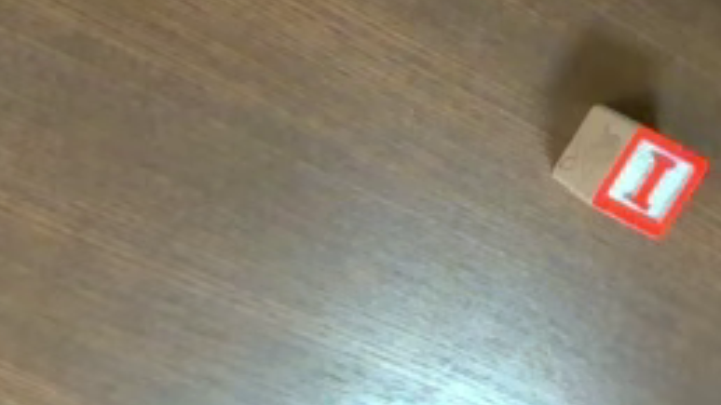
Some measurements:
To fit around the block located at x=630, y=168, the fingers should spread 41 mm.
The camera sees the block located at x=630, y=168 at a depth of 293 mm.
